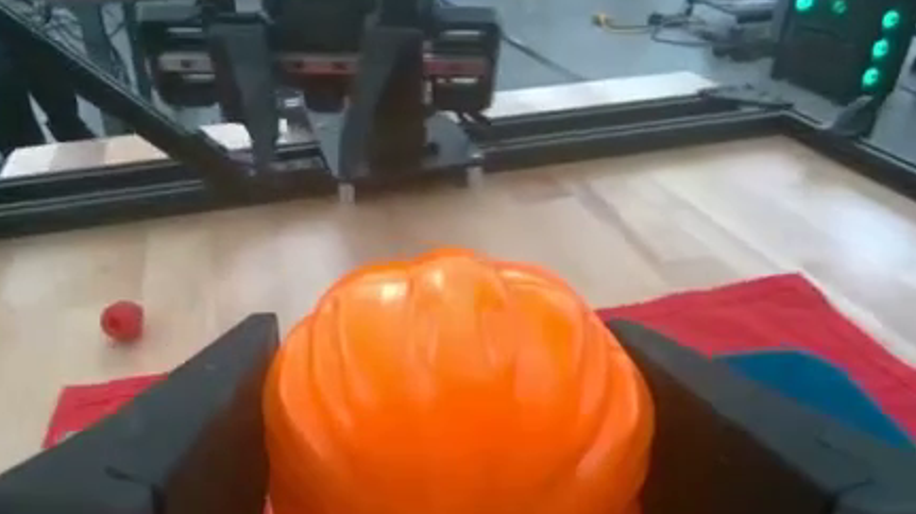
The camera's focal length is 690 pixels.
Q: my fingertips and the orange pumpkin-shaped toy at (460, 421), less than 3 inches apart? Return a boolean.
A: True
